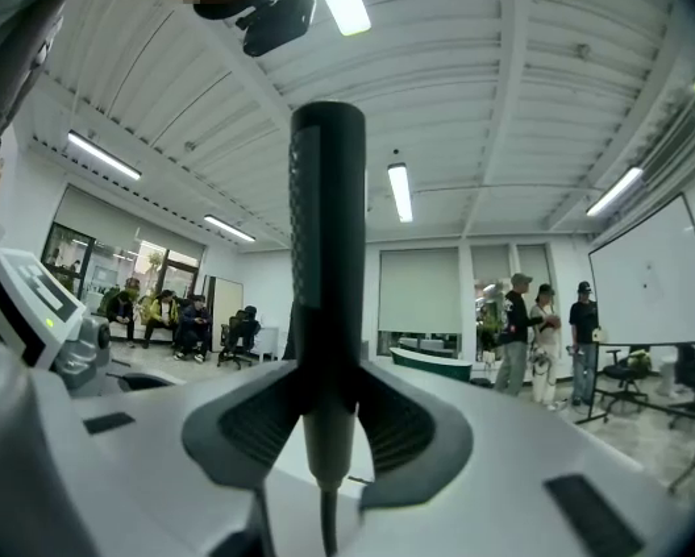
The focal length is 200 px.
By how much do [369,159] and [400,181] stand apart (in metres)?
0.472

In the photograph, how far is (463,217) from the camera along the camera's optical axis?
10.106 ft

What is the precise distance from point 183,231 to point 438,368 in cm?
549.3

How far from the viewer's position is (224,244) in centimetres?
449.8

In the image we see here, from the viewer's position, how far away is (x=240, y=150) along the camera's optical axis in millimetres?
1793

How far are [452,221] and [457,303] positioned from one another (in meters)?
1.461

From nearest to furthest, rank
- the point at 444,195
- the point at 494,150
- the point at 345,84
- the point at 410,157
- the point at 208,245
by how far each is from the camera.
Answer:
1. the point at 345,84
2. the point at 494,150
3. the point at 410,157
4. the point at 444,195
5. the point at 208,245

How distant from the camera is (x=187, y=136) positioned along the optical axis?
1457mm

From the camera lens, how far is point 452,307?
11.165 feet

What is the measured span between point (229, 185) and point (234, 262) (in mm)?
2857

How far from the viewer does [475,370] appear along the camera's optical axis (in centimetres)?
296.0

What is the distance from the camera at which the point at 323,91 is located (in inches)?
47.75

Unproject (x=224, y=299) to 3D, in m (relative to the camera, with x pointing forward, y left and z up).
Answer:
(4.234, 2.919, -0.548)

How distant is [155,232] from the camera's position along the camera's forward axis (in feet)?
9.995

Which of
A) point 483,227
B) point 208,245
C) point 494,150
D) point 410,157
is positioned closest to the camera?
point 494,150

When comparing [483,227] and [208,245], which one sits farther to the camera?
[208,245]

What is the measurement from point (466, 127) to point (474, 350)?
3274mm

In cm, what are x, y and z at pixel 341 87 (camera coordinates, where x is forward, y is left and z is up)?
(118.2, 2.1, 152.3)

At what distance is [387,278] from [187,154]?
12.413 ft

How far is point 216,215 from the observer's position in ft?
10.965

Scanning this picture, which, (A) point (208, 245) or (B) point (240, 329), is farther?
(A) point (208, 245)

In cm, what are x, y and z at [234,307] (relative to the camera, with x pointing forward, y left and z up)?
(445.8, 276.2, -75.7)

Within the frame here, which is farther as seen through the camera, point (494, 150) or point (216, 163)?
point (216, 163)
